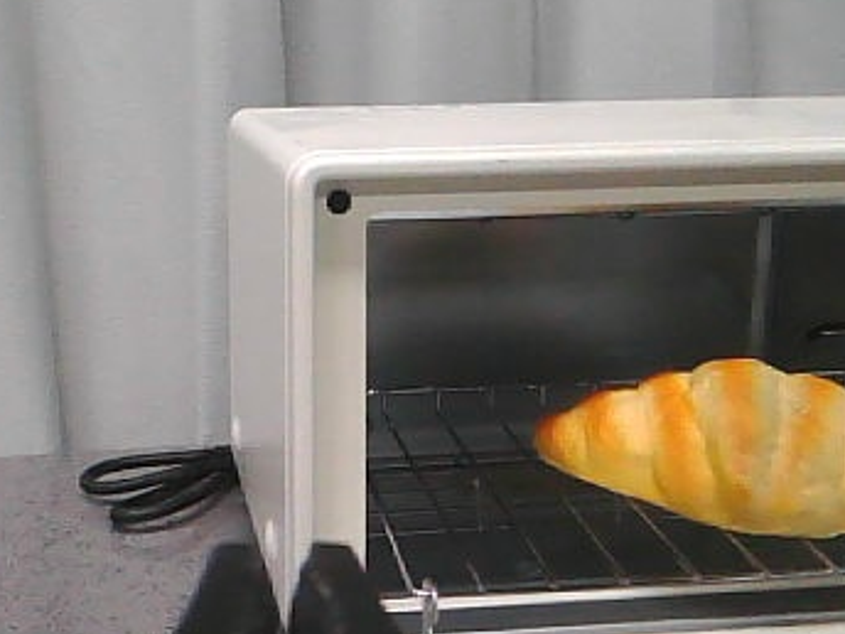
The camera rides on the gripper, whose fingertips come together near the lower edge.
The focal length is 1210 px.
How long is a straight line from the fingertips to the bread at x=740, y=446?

319 millimeters.

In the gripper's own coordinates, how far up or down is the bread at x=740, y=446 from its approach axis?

116 millimeters down.

